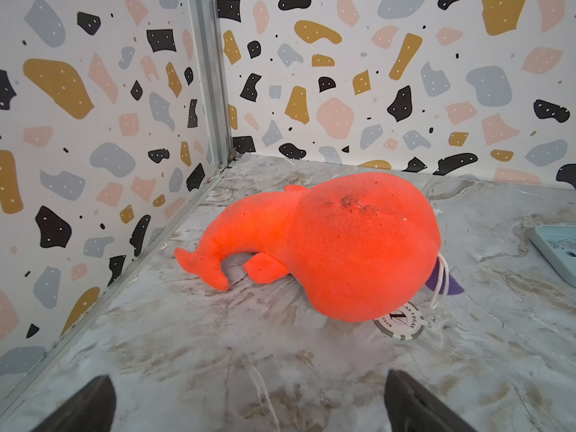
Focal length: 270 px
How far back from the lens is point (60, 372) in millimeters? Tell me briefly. Point (60, 372) lies at roughly 189 mm from the camera.
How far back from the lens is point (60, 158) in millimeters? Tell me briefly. The range from the camera to point (60, 158) is 246 mm.
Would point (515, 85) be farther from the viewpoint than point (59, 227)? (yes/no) yes
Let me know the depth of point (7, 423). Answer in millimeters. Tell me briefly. Looking through the camera, point (7, 423) is about 160 mm away.
